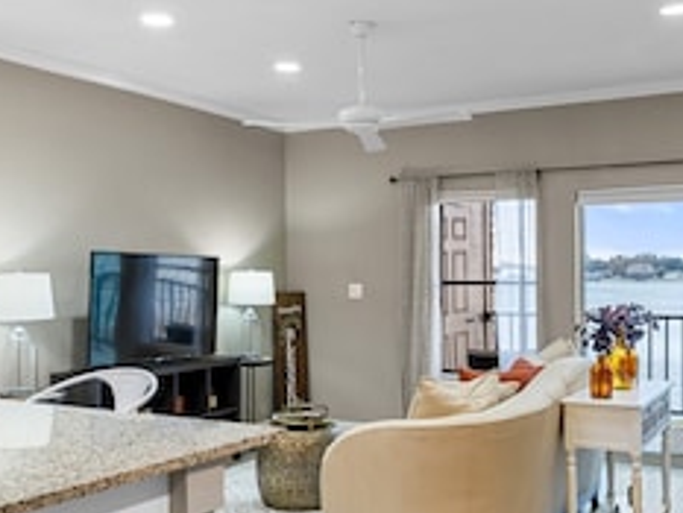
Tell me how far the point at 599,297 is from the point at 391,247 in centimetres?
173

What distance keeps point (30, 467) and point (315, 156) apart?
5.83 meters

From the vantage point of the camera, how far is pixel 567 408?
3978 mm

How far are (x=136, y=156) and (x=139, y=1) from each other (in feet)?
6.35

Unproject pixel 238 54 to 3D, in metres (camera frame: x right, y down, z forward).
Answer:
(-0.61, -1.21, 5.42)

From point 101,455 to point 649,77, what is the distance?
4.95 metres

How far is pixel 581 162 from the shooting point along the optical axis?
6.52 meters

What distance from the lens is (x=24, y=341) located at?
528cm

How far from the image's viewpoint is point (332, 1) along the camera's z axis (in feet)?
14.4

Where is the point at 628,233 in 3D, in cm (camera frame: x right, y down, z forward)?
(209, -16, 645)

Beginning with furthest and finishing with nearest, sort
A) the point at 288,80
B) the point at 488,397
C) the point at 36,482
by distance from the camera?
the point at 288,80 > the point at 488,397 > the point at 36,482

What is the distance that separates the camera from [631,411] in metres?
3.77

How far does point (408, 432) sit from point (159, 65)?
3148mm

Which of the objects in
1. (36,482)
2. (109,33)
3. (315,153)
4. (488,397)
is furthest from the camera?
(315,153)

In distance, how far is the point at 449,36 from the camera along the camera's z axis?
5006 millimetres

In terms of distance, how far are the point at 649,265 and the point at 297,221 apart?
2.97m

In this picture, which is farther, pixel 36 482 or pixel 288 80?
pixel 288 80

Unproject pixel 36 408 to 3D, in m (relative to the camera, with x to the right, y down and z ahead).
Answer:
(-1.01, 0.51, 2.96)

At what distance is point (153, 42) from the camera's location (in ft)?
16.9

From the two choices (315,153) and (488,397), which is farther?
(315,153)

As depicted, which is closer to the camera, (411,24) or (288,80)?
(411,24)

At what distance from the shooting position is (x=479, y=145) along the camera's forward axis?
697 centimetres

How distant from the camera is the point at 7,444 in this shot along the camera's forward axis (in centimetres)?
237
